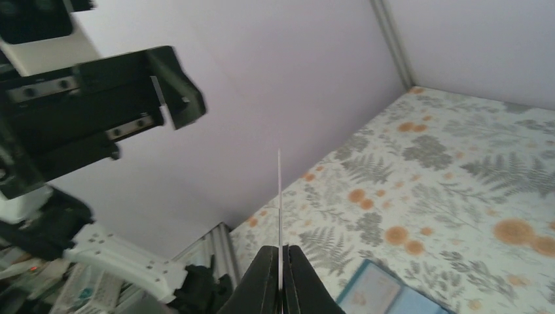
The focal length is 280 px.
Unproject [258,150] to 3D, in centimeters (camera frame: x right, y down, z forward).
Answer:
(-6.0, -2.7, 81.7)

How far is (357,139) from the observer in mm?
808

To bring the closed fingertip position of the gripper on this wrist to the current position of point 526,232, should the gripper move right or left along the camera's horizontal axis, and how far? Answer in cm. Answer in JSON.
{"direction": "right", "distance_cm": 36.5}

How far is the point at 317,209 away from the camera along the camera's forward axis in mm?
691

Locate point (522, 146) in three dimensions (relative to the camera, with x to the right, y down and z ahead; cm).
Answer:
(45.0, -2.5, 51.3)

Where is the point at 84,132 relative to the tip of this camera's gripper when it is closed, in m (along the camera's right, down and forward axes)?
(-0.146, -0.054, 0.111)

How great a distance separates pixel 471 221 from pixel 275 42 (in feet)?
1.895

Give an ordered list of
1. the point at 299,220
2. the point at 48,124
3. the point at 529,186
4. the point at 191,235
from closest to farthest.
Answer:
the point at 48,124 < the point at 529,186 < the point at 299,220 < the point at 191,235

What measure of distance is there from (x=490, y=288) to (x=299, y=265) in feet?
1.486

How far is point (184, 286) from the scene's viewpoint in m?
0.514

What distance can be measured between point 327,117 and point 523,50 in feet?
1.497

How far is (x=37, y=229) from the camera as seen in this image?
0.423 metres

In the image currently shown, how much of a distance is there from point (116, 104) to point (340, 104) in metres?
0.704

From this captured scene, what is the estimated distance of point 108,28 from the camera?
59.4cm

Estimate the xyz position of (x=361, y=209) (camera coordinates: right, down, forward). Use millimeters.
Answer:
(182, 110, 616)

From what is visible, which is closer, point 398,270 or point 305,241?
point 398,270

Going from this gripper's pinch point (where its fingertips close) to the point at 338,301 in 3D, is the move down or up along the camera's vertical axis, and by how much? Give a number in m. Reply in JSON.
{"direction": "down", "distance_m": 0.206}

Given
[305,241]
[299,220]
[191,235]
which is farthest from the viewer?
[191,235]

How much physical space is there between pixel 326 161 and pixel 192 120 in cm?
64.8

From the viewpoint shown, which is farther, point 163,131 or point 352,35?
point 352,35

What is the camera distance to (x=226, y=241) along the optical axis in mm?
787

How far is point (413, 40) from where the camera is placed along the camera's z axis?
29.17 inches

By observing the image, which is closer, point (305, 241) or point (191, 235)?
point (305, 241)

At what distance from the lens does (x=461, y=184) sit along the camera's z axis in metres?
0.525

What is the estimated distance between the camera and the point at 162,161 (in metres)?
0.744

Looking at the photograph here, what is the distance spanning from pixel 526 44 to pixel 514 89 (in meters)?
0.109

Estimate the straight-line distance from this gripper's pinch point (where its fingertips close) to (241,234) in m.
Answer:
0.718
